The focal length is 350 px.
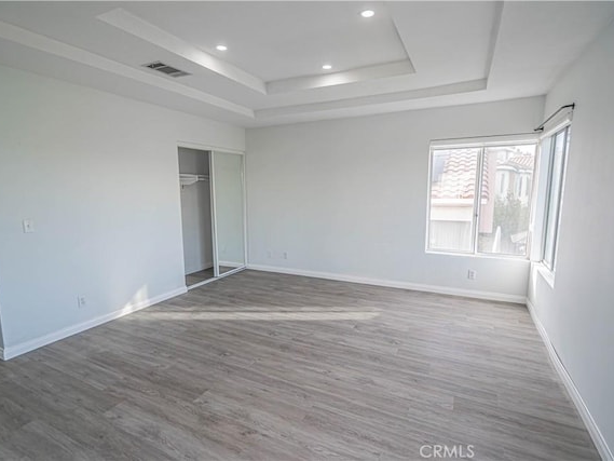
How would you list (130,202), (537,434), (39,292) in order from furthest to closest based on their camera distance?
(130,202) > (39,292) > (537,434)

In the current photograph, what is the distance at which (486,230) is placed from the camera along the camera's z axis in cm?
467

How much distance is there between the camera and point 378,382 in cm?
272

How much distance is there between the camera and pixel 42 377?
8.99 feet

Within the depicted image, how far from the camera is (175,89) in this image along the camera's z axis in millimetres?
3665

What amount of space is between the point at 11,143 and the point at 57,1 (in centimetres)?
147

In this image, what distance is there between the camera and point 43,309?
3.25 m

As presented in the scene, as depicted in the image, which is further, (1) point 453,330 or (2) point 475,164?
(2) point 475,164

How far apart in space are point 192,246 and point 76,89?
314cm

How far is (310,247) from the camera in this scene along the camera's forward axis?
18.8ft

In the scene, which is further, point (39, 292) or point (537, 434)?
point (39, 292)

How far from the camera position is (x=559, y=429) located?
224cm

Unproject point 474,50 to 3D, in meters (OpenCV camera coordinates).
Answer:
(1.41, -1.52, 2.96)

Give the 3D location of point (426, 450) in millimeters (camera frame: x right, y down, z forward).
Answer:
(703, 1296, 2060)

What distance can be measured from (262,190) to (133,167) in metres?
2.33

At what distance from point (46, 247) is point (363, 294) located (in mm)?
3705

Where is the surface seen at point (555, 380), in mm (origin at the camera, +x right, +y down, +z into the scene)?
(1937, 1172, 2764)

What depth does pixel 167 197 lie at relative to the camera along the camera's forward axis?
4.54 m

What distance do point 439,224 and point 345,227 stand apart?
1345mm

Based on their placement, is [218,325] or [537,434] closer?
[537,434]

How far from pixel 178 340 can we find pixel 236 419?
1393 mm

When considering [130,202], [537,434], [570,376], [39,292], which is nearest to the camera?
[537,434]

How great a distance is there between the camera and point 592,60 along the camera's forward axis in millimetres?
2564
